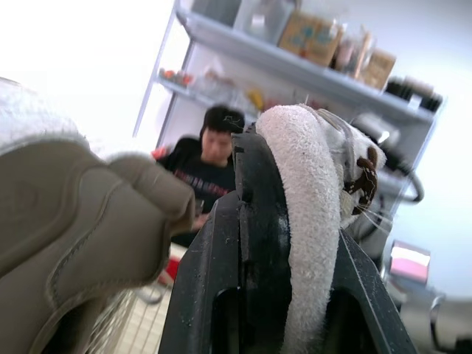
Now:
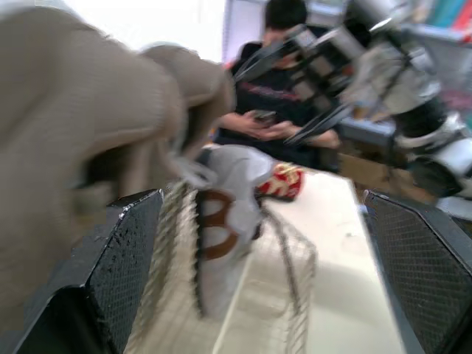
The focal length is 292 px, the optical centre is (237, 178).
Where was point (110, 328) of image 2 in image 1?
on the gripper
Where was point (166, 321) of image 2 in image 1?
out of view
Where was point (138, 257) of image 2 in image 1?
on the gripper
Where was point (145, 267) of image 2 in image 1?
on the gripper
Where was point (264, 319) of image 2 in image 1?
out of view
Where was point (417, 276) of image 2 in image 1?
on the gripper
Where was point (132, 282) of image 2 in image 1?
on the gripper
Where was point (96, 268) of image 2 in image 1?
on the gripper
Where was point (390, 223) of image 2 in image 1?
on the gripper
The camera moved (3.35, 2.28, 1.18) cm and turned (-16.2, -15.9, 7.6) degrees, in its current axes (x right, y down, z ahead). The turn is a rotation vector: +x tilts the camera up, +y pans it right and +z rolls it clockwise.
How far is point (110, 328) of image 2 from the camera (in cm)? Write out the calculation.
In image 1: it moves with the camera, so can't triangulate
Estimated depth ≈ 6.4 cm
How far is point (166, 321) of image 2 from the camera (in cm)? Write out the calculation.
In image 1: out of view, so can't triangulate
Estimated depth ≈ 32.8 cm
